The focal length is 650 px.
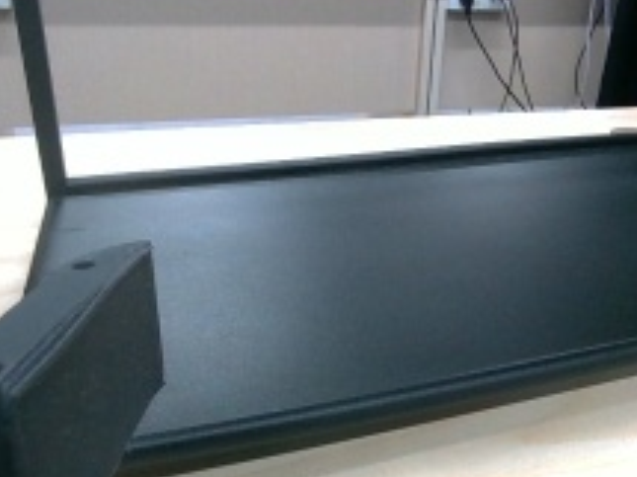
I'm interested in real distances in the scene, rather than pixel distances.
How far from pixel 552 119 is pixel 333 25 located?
105.5 cm

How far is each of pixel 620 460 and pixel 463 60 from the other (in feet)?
4.84

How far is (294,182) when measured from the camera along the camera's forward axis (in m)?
0.30

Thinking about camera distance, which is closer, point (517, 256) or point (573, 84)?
point (517, 256)

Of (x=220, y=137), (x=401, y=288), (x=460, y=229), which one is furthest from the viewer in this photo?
(x=220, y=137)

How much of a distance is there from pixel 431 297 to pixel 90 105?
4.400 ft

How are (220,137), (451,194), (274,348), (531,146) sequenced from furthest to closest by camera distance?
(220,137), (531,146), (451,194), (274,348)

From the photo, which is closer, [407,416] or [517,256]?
[407,416]

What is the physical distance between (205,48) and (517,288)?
130.0 cm

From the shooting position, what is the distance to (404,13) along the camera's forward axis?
1451 millimetres

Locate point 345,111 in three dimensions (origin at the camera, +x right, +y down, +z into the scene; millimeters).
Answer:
(66, -303, 1527)

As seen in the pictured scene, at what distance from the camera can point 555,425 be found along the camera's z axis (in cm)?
17.4

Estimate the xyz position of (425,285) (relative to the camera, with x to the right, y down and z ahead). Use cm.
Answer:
(3.7, 1.6, 21.8)

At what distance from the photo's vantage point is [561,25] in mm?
1543

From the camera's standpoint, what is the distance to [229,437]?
0.15 meters

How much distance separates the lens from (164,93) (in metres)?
1.43

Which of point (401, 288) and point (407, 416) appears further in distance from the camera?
point (401, 288)

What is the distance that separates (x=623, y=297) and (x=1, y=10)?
4.597 feet

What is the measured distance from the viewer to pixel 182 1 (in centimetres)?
135.2

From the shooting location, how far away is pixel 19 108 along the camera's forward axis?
1404 mm

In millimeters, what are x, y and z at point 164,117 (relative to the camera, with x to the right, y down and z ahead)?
(-338, -270, 1451)

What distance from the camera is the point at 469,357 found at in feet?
0.60

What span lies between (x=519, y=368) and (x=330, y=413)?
5.5cm
